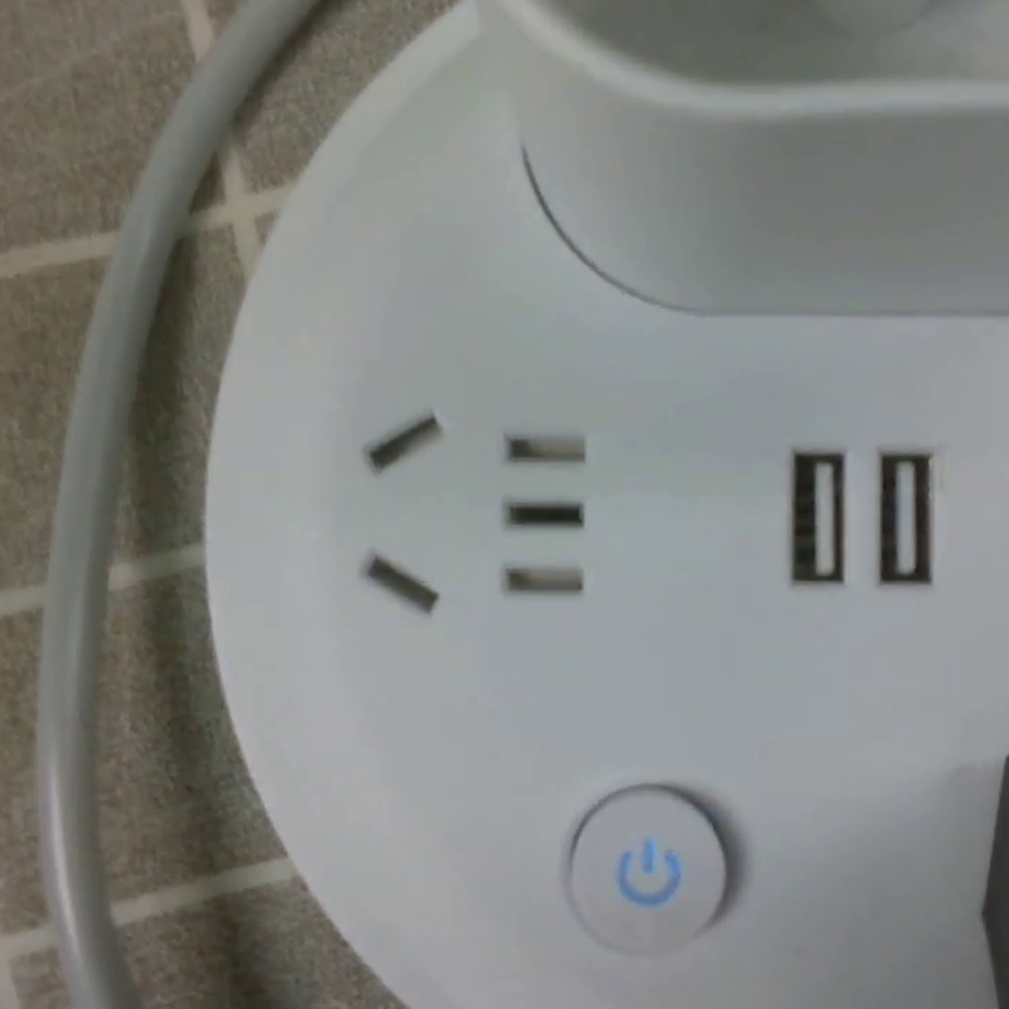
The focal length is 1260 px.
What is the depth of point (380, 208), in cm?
12.3
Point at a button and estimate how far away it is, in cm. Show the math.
Pixel: (645, 866)
Opposite edges: (648, 788), (648, 956)
Apparent size = 956 - 788 = 168 px
Actual size ~ 1.5 cm
Depth = focal length * actual size / apparent size = 1260 * 1.5 / 168 = 11.2 cm
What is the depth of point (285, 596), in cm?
12.2
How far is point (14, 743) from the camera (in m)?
0.149
